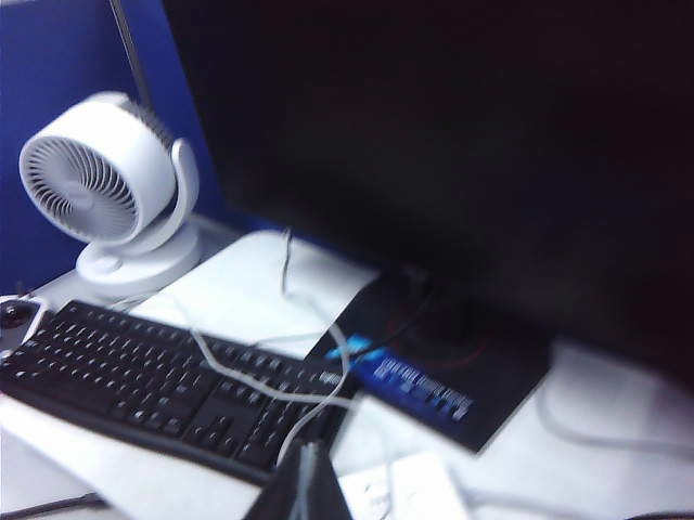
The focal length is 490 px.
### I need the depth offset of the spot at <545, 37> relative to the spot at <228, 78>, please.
-21.4 centimeters

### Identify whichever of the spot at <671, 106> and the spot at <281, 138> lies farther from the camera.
the spot at <281, 138>

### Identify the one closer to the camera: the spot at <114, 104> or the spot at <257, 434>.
the spot at <257, 434>

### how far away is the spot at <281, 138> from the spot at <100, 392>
36.0 centimeters

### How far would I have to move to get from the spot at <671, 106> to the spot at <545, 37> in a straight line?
9.2 centimeters

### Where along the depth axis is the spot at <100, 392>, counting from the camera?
57.3 centimeters

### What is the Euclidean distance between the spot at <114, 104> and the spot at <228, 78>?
32.0 centimeters

